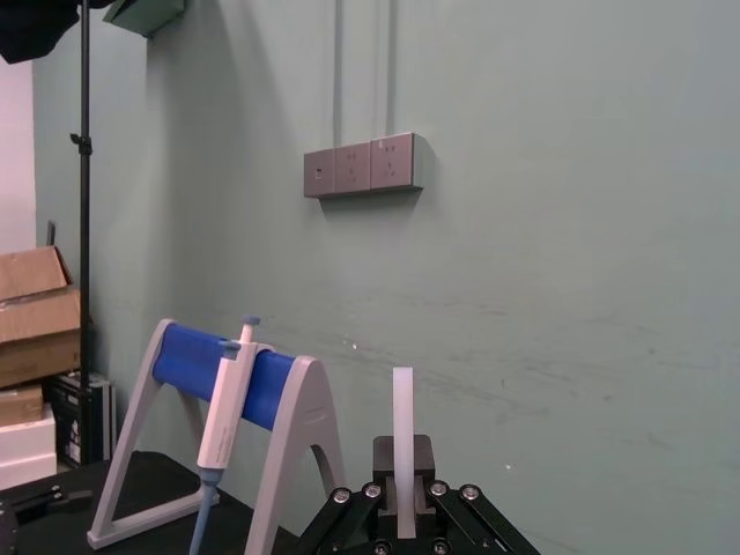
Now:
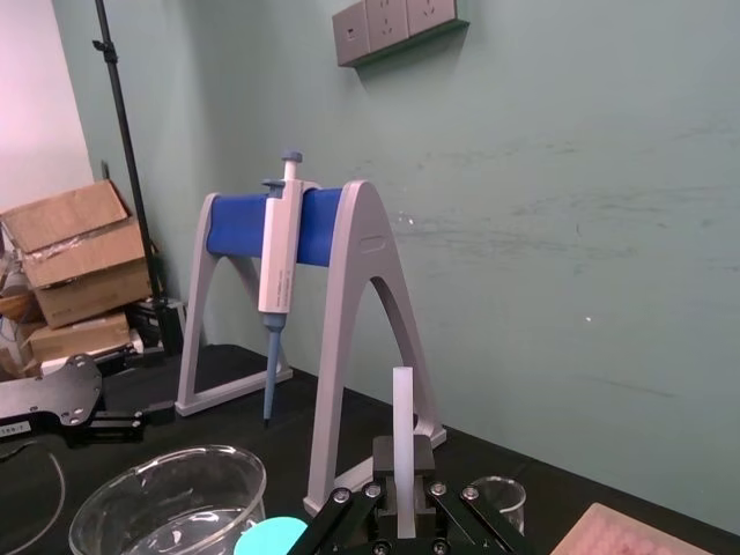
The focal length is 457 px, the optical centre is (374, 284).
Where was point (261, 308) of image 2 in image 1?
[201, 463]
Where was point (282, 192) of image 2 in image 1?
[237, 354]
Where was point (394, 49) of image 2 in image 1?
[356, 194]
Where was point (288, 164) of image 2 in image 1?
[246, 327]
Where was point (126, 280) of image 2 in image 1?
[51, 350]
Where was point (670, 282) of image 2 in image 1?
[578, 445]
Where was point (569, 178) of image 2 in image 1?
[498, 337]
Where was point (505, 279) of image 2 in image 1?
[436, 417]
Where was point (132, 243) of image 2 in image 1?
[66, 314]
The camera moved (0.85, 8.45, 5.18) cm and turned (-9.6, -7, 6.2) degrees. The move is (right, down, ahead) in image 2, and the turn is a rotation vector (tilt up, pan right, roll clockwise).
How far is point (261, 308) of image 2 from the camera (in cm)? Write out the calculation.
In image 1: (201, 463)
Lens distortion: small
With the camera's turn undone = (201, 463) rotated by (9.6, 7, -6.2) degrees = (284, 388)
Parallax in y = 388 - 308 = 80 px
Pixels from centre = 388 - 284 = 104 px
Depth = (focal length · move down - pixels from centre · move ahead) / parallax = (457 · 8.45 - 104 · 5.18) / 80 = (3861.65 - 538.72) / 80 = 3322.93 / 80 = 41.5 cm
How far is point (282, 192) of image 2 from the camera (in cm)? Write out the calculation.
In image 1: (237, 354)
Lens distortion: small
With the camera's turn undone = (237, 354) rotated by (9.6, 7, -6.2) degrees = (301, 287)
Parallax in y = 287 - 192 = 95 px
Pixels from centre = 287 - 284 = 3 px
Depth = (focal length · move down - pixels from centre · move ahead) / parallax = (457 · 8.45 - 3 · 5.18) / 95 = (3861.65 - 15.54) / 95 = 3846.11 / 95 = 40.5 cm
